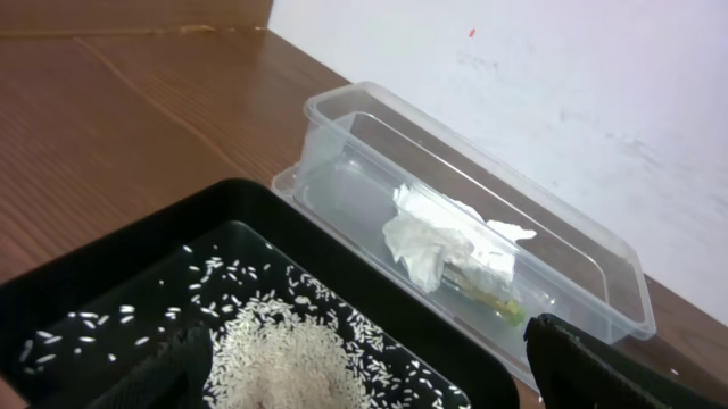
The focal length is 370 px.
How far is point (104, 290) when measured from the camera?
0.770 ft

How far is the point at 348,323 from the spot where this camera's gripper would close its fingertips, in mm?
206

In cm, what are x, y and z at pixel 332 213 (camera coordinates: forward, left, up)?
(35.7, 3.3, -0.7)

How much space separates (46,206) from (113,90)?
0.184 meters

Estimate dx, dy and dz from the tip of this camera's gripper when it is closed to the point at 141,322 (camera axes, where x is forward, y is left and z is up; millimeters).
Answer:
(136, 142, -40)

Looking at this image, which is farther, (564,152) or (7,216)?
(564,152)

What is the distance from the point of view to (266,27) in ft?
2.351

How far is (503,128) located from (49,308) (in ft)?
1.894

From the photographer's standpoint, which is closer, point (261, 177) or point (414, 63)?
point (261, 177)

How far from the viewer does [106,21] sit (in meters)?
0.470

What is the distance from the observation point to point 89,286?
22.5 centimetres

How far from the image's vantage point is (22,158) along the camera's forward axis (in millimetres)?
287

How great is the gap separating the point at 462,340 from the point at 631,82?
1.454 ft

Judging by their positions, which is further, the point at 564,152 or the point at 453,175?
the point at 564,152

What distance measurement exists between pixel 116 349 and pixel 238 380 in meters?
0.073

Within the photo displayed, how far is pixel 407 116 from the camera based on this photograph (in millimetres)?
412

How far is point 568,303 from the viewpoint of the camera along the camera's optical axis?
27.8 centimetres

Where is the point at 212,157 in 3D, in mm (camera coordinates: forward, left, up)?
(377, 158, 49)

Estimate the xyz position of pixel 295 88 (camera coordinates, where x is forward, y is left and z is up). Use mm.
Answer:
(571, 111, 182)

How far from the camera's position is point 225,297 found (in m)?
0.267

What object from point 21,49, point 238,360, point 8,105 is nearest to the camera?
point 238,360

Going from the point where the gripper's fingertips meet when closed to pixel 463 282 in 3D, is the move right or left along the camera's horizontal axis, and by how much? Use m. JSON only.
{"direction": "right", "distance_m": 0.085}

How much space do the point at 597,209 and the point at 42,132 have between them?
2.262ft

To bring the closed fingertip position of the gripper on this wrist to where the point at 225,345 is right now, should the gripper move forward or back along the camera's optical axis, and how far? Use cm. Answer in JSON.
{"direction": "forward", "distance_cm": 14.5}

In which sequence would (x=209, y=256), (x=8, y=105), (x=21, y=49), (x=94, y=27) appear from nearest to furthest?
(x=209, y=256)
(x=8, y=105)
(x=21, y=49)
(x=94, y=27)

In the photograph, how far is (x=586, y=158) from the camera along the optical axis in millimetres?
549

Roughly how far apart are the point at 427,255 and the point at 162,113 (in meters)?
0.319
